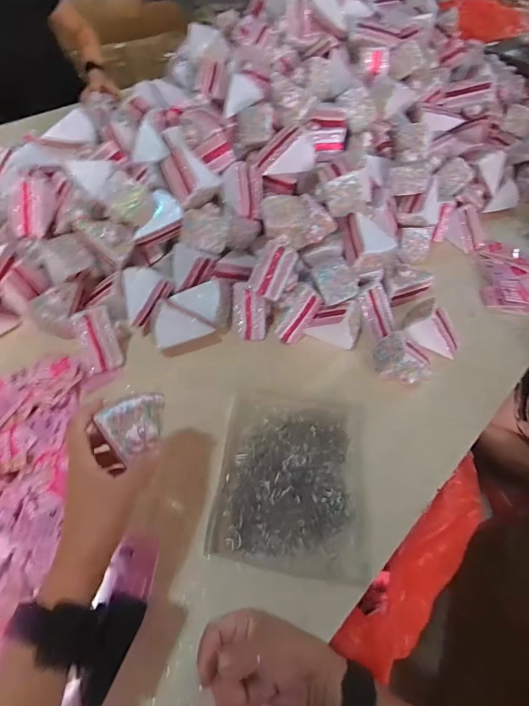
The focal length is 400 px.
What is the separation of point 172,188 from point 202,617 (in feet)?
1.823

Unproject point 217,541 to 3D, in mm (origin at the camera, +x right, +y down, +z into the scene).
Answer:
(-56, 216, 486)

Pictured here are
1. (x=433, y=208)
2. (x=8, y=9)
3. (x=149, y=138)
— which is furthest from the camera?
(x=8, y=9)

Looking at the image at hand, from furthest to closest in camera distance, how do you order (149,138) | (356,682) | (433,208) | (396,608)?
1. (433,208)
2. (149,138)
3. (396,608)
4. (356,682)

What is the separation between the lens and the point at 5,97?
1.067 meters

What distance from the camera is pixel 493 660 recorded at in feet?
3.966

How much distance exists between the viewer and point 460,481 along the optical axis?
675mm

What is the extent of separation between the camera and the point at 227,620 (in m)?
0.410

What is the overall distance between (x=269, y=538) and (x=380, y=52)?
0.856 m

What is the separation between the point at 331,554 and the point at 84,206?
611 mm

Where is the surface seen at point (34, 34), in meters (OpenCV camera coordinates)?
(-0.640, -0.885, 0.985)

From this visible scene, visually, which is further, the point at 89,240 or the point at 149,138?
the point at 149,138

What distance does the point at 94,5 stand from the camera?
1899 millimetres

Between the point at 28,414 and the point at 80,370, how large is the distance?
3.24 inches

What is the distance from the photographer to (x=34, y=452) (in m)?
0.495

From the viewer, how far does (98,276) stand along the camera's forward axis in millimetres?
651

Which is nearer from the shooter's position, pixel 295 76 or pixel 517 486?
pixel 295 76

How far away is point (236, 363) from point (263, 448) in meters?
0.140

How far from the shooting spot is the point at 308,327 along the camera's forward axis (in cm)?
64.7

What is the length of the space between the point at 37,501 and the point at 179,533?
0.544ft

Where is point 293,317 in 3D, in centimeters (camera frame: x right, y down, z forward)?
(4.4, -5.9, 61.5)

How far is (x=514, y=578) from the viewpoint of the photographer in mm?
1169
